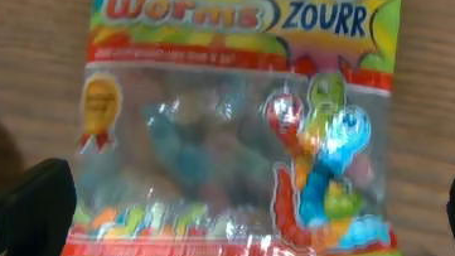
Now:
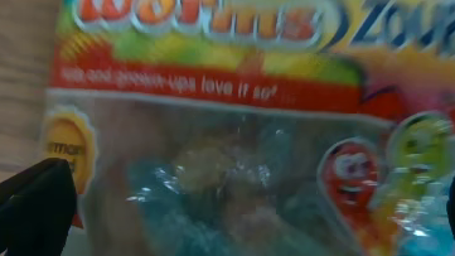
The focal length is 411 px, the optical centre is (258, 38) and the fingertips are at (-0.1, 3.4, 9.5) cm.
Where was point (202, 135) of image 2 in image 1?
[188, 87]
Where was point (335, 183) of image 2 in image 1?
[274, 117]
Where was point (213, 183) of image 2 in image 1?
[196, 117]
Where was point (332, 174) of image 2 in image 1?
[272, 111]
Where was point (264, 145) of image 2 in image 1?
[228, 92]
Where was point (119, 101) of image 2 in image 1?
[134, 68]
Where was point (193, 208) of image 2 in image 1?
[183, 134]
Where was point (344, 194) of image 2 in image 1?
[280, 124]
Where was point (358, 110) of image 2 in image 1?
[286, 69]
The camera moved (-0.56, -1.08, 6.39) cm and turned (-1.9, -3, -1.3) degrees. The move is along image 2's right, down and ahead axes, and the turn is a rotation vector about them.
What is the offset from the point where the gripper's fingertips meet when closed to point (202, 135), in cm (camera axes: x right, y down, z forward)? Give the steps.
Match in image 1: (188, 87)
Lens distortion: small
With the camera's turn undone = (188, 87) rotated by (1.9, 3, 1.3) degrees = (209, 72)
Shift in y = 72 - 135 = -63 px
Pixels from centre = 72 - 38 = 34 px
Depth = (focal length * move down - pixels from centre * move ahead) / shift = (411 * (-1.08) - 34 * 6.39) / (-63) = (-443.88 - 217.26) / (-63) = -661.14 / (-63) = 10.5 cm
Right of the camera = (x - centre x) * depth / focal length = (202 - 258) * 10.5 / 411 = -1.4 cm
Down from the camera = (y - centre y) * depth / focal length = (135 - 38) * 10.5 / 411 = 2.5 cm
Offset = (right, down, depth) - fingertips = (-1.4, 2.5, 10.5) - (-0.1, 3.4, 9.5) = (-1.3, -0.9, 1.0) cm
Is that point where the fingertips would close? maybe
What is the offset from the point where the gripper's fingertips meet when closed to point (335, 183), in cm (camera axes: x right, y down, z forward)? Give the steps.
Match in image 1: (274, 117)
Lens distortion: small
With the camera's turn undone = (274, 117) rotated by (1.9, 3, 1.3) degrees = (294, 104)
Shift in y = 104 - 183 = -79 px
Pixels from centre = 104 - 38 = 66 px
Depth = (focal length * move down - pixels from centre * move ahead) / shift = (411 * (-1.08) - 66 * 6.39) / (-79) = (-443.88 - 421.74) / (-79) = -865.62 / (-79) = 11.0 cm
Right of the camera = (x - centre x) * depth / focal length = (335 - 258) * 11.0 / 411 = 2.1 cm
Down from the camera = (y - centre y) * depth / focal length = (183 - 38) * 11.0 / 411 = 3.9 cm
Offset = (right, down, depth) - fingertips = (2.1, 3.9, 11.0) - (-0.1, 3.4, 9.5) = (2.2, 0.5, 1.5) cm
Is that point where the fingertips would close? maybe
